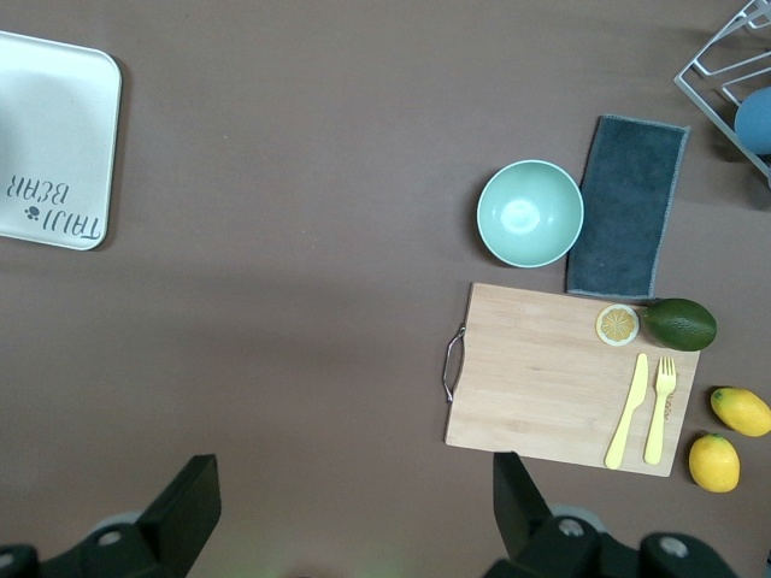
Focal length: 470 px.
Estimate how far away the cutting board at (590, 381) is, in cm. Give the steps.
Physical span ≈ 32.0 cm
Edge pixels: (463, 363), (688, 396)
Apparent span = √((688 − 463)² + (396 − 363)²) = 227 px
Depth = focal length × physical span / apparent span = 470 × 32.0 / 227 = 66.3 cm
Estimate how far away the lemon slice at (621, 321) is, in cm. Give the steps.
Physical span ≈ 5.6 cm
Edge pixels: (603, 339), (633, 310)
Apparent span = √((633 − 603)² + (339 − 310)²) = 42 px
Depth = focal length × physical span / apparent span = 470 × 5.6 / 42 = 62.7 cm
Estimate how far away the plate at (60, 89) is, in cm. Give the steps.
Physical span ≈ 26.7 cm
Edge pixels: (60, 43), (60, 246)
Apparent span = 246 − 43 = 203 px
Depth = focal length × physical span / apparent span = 470 × 26.7 / 203 = 61.8 cm
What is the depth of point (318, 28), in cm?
60.1
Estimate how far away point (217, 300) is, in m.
0.651
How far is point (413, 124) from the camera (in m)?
0.614
